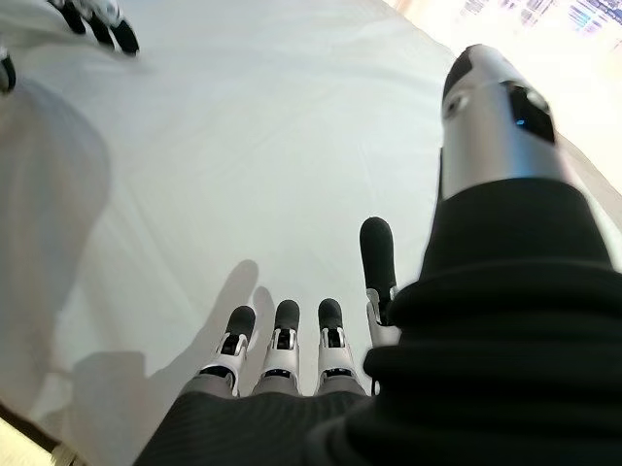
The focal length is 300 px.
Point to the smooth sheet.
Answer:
(254, 146)

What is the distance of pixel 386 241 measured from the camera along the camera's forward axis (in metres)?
0.116

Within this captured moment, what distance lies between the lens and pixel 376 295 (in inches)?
4.58
